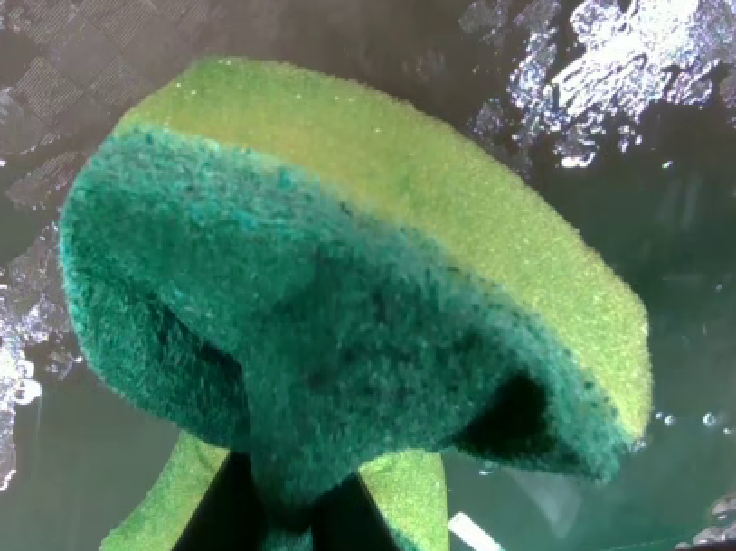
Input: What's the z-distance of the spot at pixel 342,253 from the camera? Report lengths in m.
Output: 0.070 m
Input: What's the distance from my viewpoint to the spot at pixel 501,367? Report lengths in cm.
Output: 7.6 cm
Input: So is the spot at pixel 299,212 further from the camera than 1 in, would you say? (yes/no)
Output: yes
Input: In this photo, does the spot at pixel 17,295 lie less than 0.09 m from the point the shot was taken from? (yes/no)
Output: no
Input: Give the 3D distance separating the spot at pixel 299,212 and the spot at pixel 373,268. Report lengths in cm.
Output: 1.1 cm
